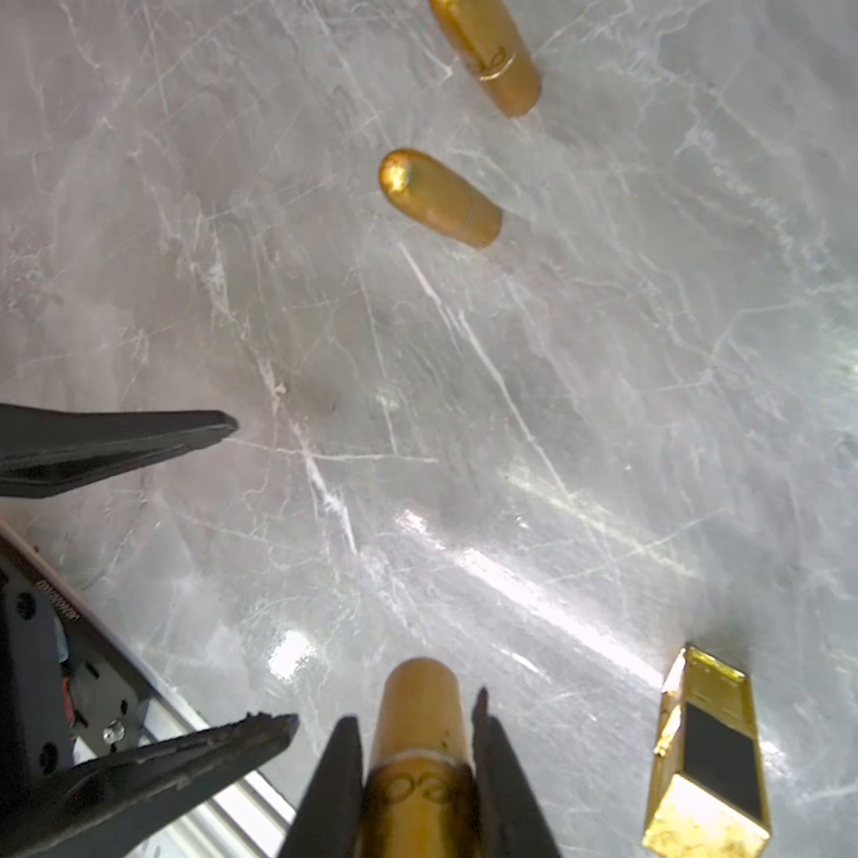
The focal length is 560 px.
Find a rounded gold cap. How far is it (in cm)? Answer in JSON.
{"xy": [466, 2], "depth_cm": 15.7}
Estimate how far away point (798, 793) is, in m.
0.194
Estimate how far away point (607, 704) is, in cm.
22.2
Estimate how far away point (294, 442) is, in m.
0.283
